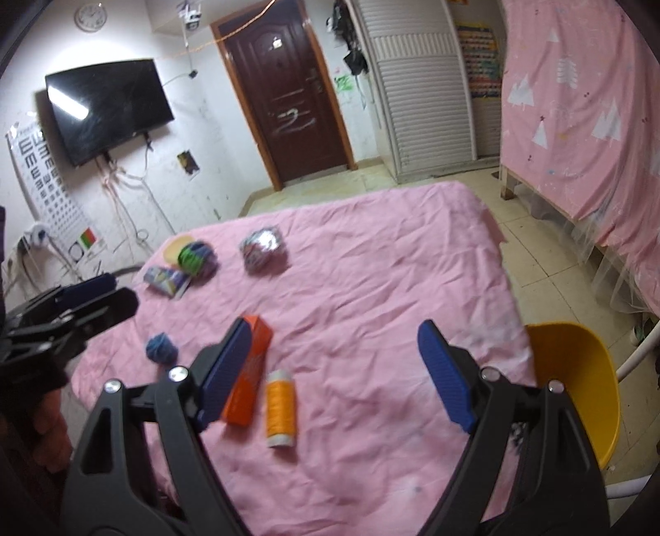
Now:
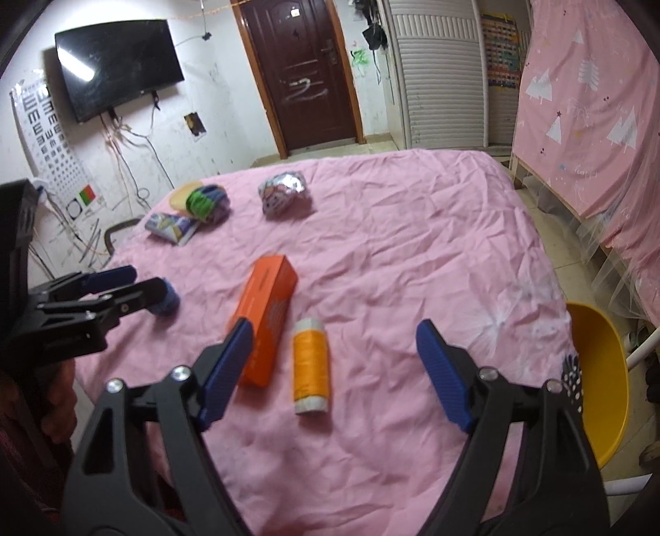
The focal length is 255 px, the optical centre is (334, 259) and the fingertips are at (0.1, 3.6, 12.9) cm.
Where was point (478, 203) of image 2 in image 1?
[439, 246]
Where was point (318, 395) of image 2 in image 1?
[284, 433]
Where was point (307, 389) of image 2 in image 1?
[276, 428]
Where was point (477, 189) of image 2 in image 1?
[439, 232]
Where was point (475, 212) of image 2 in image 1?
[436, 257]
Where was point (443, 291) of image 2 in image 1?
[394, 342]
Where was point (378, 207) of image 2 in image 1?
[345, 258]
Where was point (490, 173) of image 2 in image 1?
[455, 209]
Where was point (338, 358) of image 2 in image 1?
[303, 403]
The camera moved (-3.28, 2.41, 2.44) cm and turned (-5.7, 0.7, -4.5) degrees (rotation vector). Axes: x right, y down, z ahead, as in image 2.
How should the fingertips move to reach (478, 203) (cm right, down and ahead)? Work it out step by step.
In image 1: (439, 246)
Lens distortion: too large to triangulate
Estimated depth ≈ 20.0 cm
Right of the camera ≈ 13.1 cm
Down from the camera ≈ -5.1 cm
Offset = (right, down, depth) - fingertips = (13.1, -5.1, 20.0) - (0.1, 3.6, 12.9) = (13.0, -8.7, 7.1) cm
If I closed now, would that point be between the fingertips? no
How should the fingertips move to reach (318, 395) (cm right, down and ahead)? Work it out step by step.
In image 1: (284, 433)
Lens distortion: too large to triangulate
Estimated depth ≈ 11.4 cm
Right of the camera ≈ -0.8 cm
Down from the camera ≈ 6.8 cm
Offset = (right, down, depth) - fingertips = (-0.8, 6.8, 11.4) - (0.1, 3.6, 12.9) = (-0.9, 3.2, -1.5) cm
If I closed now, would that point be between the fingertips? no
